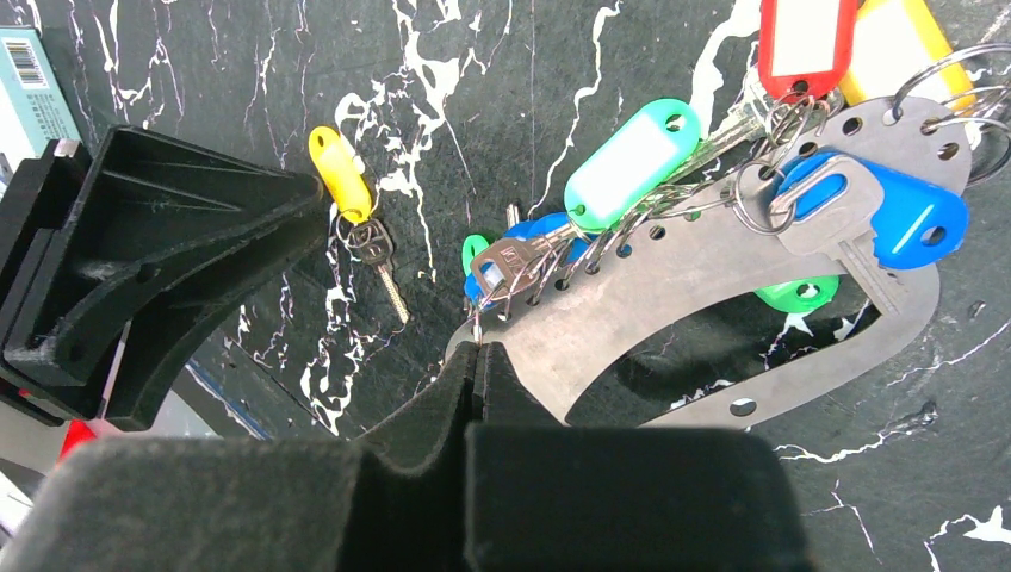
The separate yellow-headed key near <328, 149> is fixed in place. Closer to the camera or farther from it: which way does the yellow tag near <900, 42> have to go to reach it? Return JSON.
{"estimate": "farther"}

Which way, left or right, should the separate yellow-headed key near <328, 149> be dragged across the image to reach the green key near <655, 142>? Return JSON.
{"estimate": "right"}

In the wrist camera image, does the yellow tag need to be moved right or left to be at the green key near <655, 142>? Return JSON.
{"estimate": "left"}

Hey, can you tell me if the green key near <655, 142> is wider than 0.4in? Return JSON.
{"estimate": true}

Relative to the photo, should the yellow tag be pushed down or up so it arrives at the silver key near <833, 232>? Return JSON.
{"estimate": "down"}

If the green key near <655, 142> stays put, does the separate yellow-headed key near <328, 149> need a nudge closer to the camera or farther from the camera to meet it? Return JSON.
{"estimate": "closer"}

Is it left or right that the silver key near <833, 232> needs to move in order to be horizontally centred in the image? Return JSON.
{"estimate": "left"}

